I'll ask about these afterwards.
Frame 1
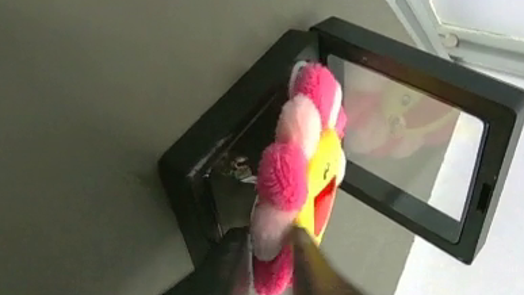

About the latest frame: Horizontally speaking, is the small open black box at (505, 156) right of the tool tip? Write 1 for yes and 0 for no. 1
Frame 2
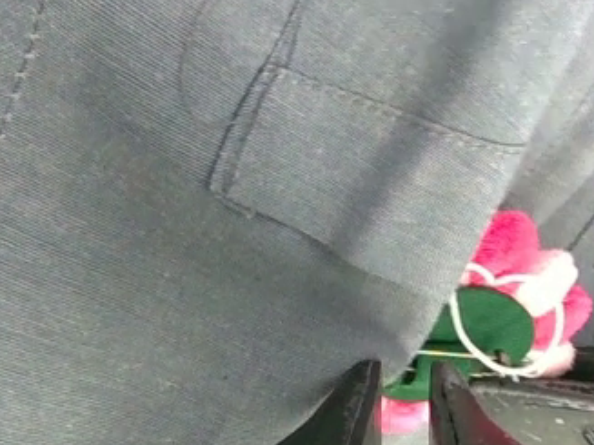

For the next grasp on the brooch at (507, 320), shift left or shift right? Right
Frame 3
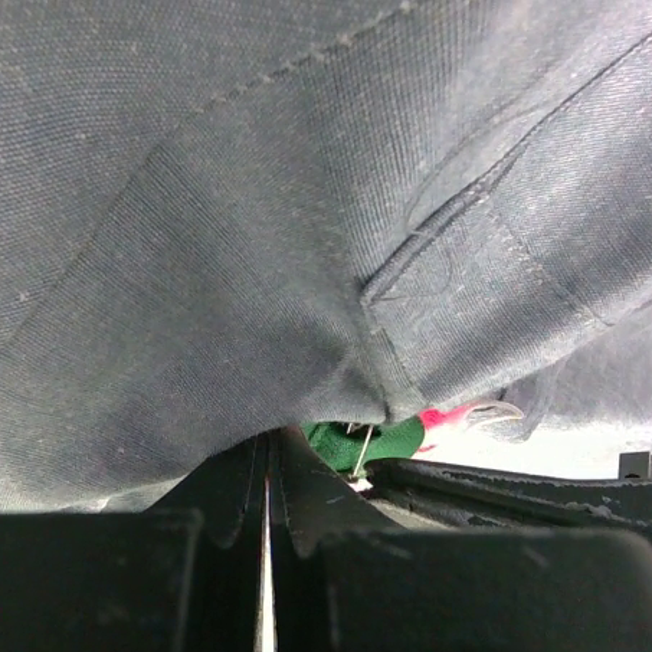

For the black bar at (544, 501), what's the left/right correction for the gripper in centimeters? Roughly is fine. Right by 6cm
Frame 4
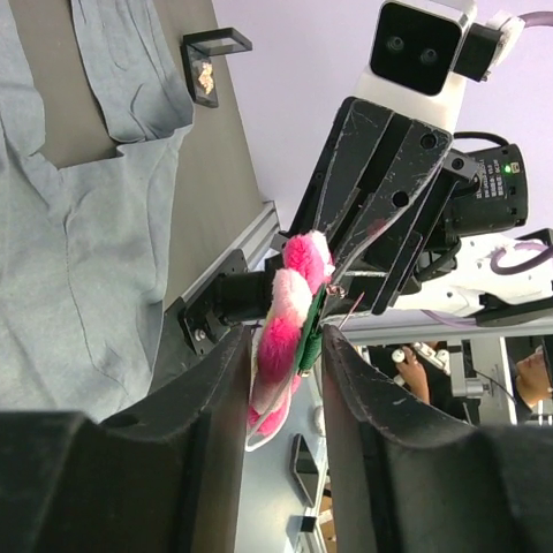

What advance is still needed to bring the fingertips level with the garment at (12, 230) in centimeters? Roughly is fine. 13cm
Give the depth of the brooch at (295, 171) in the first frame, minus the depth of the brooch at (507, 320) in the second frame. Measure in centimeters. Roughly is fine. -3cm
